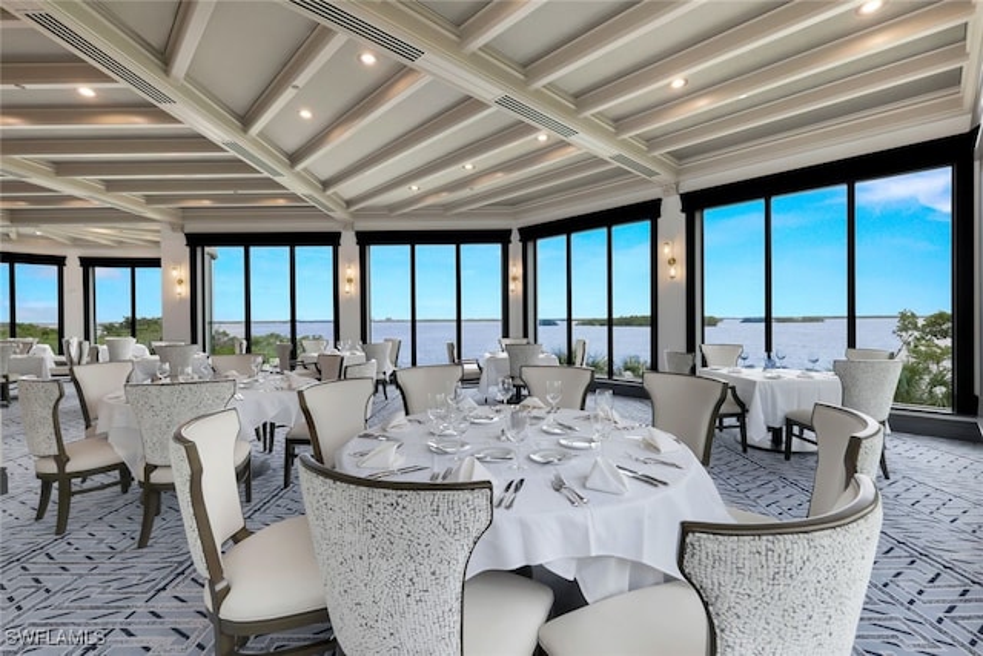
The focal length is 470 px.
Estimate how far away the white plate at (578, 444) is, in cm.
208.5
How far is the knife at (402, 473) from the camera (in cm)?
176.1
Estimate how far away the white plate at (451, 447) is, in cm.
205.4
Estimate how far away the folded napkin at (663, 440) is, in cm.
204.9
